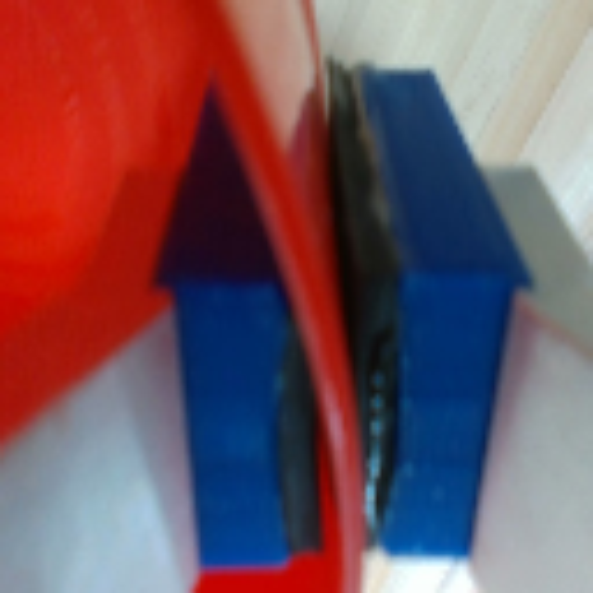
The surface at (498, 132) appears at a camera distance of 361mm.
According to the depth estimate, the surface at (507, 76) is 345mm from the camera.
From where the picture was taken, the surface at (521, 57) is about 341mm away.
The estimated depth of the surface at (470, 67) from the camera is 337mm.
